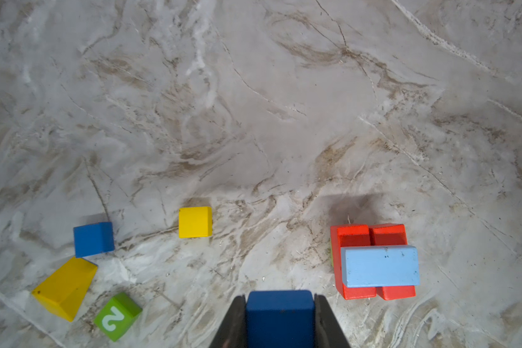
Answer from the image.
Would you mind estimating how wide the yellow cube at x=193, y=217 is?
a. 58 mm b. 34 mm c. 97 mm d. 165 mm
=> b
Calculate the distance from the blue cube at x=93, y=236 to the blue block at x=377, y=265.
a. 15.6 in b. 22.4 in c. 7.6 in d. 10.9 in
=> d
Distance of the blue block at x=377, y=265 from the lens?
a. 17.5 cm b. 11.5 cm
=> a
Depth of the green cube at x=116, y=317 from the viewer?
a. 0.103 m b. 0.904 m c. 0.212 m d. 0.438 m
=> c
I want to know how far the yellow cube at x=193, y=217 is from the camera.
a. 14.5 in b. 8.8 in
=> b
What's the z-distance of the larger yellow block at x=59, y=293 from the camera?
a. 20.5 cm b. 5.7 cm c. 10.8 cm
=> a
